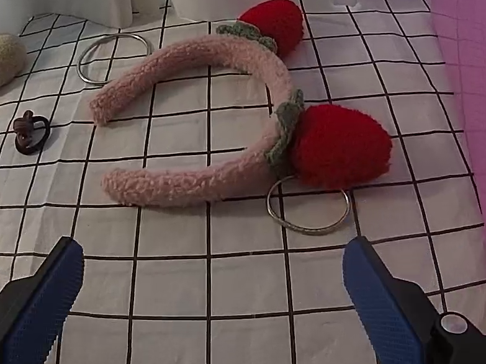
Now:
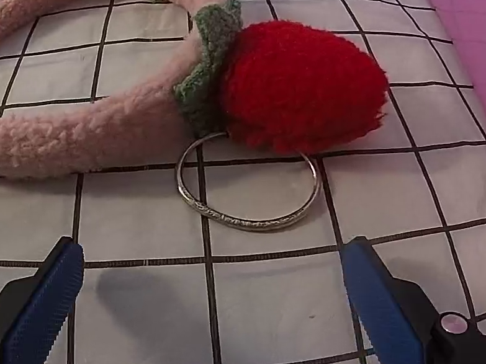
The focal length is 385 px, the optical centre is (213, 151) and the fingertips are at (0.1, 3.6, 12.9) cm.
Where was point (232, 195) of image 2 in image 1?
[299, 213]
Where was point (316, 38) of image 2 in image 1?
[347, 119]
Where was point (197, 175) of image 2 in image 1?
[278, 202]
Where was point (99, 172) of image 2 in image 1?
[220, 201]
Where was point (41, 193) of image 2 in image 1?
[182, 214]
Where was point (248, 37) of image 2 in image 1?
[307, 119]
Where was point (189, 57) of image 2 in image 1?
[273, 135]
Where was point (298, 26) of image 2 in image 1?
[337, 110]
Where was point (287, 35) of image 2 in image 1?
[329, 119]
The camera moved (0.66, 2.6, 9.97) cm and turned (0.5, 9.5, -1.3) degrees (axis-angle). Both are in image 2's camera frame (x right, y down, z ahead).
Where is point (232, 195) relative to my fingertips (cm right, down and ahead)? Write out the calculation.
Same point in image 1: (299, 213)
Lens distortion: too large to triangulate
Estimated depth ~ 13.8 cm
Right of the camera = (x - centre x) * depth / focal length = (232 - 213) * 13.8 / 385 = 0.7 cm
Down from the camera = (y - centre y) * depth / focal length = (195 - 151) * 13.8 / 385 = 1.6 cm
Offset = (right, down, depth) - fingertips = (0.7, 1.6, 13.8) - (0.1, 3.6, 12.9) = (0.6, -2.0, 0.9) cm
Between the fingers? maybe
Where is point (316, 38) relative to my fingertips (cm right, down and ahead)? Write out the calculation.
Same point in image 1: (347, 119)
Lens distortion: small
With the camera's turn undone = (347, 119) rotated by (-0.5, -9.5, 1.3) degrees = (279, 126)
Parallax in y = 126 - 38 = 88 px
Pixels from centre = 126 - 151 = -25 px
Depth = (focal length * move down - pixels from centre * move ahead) / parallax = (385 * 2.6 - (-25) * 9.97) / 88 = (1001 - (-249.25)) / 88 = 1250.25 / 88 = 14.2 cm
Right of the camera ~ 4.0 cm
Down from the camera ~ -4.4 cm
Offset = (right, down, depth) - fingertips = (4.0, -4.4, 14.2) - (0.1, 3.6, 12.9) = (3.9, -8.0, 1.3) cm
Between the fingers? no
